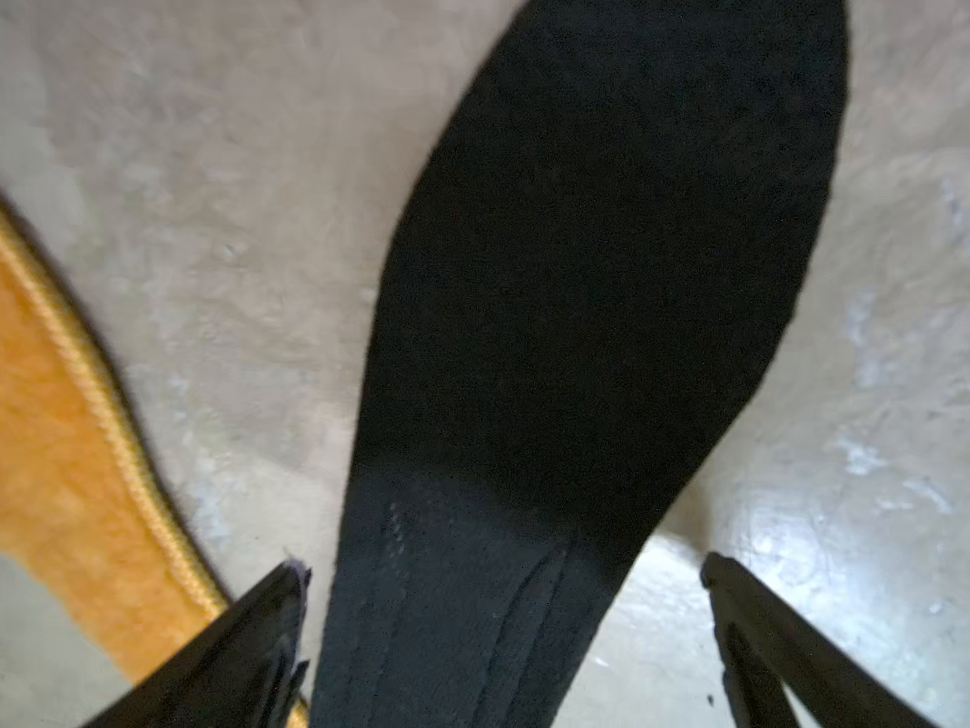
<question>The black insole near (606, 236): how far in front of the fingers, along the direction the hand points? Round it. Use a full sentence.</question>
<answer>The forward offset of the black insole near (606, 236) from the gripper's fingertips along the gripper's axis is 2 centimeters.</answer>
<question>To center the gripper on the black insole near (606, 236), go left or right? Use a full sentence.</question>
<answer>The side of the gripper that the black insole near (606, 236) is on is the right.</answer>
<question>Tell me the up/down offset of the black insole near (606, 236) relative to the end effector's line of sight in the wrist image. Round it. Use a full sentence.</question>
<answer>In the gripper's own frame, the black insole near (606, 236)'s up/down displacement from the approach line is 7 centimeters up.</answer>
